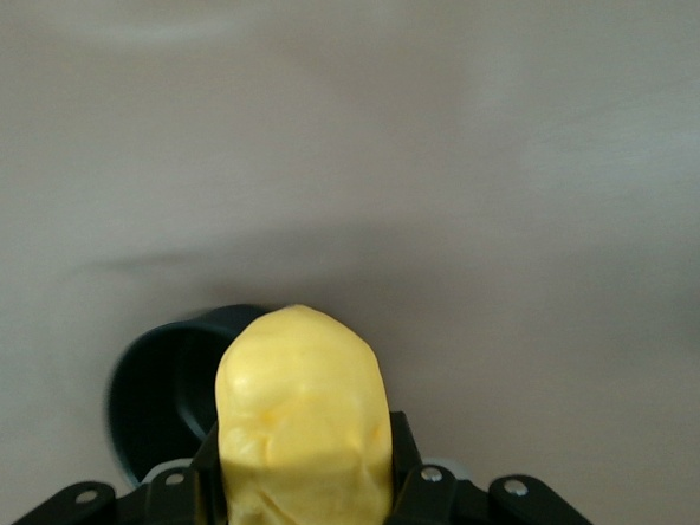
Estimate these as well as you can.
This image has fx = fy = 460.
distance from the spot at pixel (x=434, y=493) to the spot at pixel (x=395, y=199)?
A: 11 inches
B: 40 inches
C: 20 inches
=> A
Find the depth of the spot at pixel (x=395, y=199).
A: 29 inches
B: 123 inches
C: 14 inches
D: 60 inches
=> C
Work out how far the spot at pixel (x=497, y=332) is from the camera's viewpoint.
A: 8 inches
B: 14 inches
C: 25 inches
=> B
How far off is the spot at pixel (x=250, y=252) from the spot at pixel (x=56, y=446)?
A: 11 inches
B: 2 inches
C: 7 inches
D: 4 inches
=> A
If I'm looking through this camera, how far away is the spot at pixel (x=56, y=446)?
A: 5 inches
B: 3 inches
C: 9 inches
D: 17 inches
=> D
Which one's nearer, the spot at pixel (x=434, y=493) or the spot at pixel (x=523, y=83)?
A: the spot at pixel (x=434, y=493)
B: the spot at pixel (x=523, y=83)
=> A
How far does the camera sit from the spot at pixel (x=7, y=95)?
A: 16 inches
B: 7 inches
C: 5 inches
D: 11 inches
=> A
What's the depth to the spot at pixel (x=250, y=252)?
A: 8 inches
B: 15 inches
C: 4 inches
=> B
